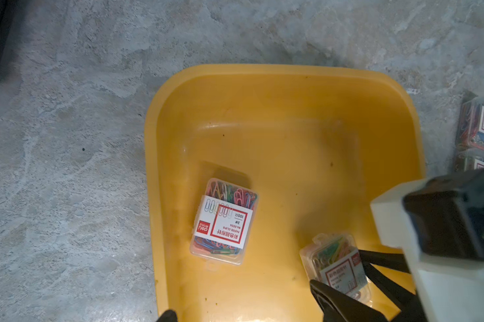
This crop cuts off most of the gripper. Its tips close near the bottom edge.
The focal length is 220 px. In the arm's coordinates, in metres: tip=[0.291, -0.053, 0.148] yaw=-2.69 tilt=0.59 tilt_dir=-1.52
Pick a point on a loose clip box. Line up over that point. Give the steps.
Loose clip box: pixel (224, 227)
Spot straight below the gripper: (218, 259)
Gap right in the image ≈ 0.006 m
Gap up in the image ≈ 0.028 m
Image right, in the arm's axes = (cos(yaw), sin(yaw)) = (cos(-2.69), sin(-2.69)) = (-0.900, -0.436)
Image up, in the arm's axes = (-sin(yaw), cos(yaw)) = (0.436, -0.900)
Move = gap right · image right + gap up · image up = 0.006 · (-0.900, -0.436) + 0.028 · (0.436, -0.900) = (0.007, -0.028) m
New position = tip + move = (0.291, -0.053) + (0.007, -0.028) = (0.298, -0.081) m
Distance to move = √(0.007² + (-0.028)²) = 0.029 m
Already lined up (within 0.02 m)? 0.029 ≥ 0.02, so no
